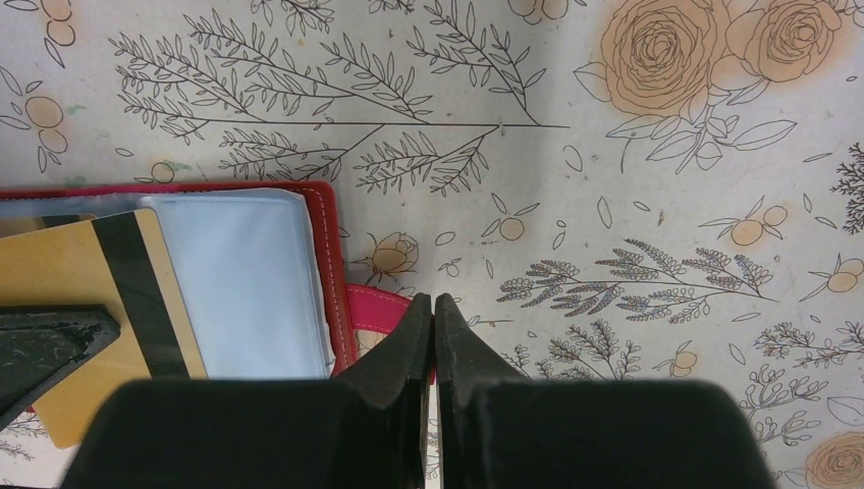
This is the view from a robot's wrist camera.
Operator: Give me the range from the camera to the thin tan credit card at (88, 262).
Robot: Around 155 millimeters
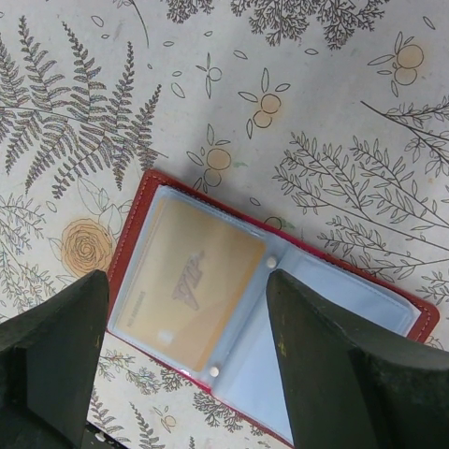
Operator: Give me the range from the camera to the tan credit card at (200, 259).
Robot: Around 210 millimeters
